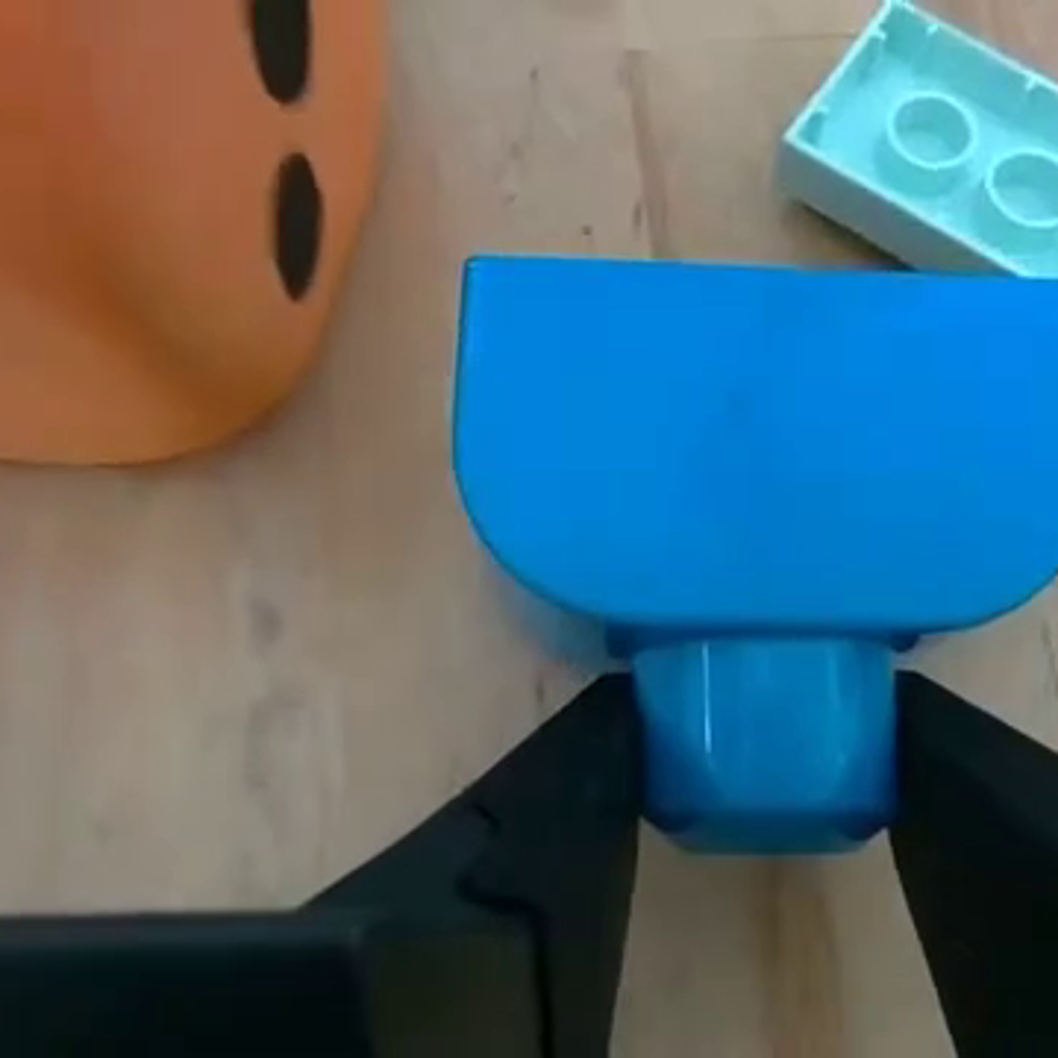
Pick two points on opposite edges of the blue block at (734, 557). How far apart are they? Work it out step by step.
Real size ≈ 5.1 cm
Endpoints: (489, 547), (1056, 571)
Size in the image = √((1056 - 489)² + (571 - 547)²) = 568 px
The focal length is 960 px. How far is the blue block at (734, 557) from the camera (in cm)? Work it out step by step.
Distance = focal length · real size / size in the image = 960 · 5.1 / 568 = 8.6 cm
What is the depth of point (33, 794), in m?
0.110
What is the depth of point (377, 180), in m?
0.137
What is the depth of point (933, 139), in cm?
13.2
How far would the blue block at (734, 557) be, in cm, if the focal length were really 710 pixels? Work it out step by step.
Distance = focal length · real size / size in the image = 710 · 5.1 / 568 = 6.4 cm
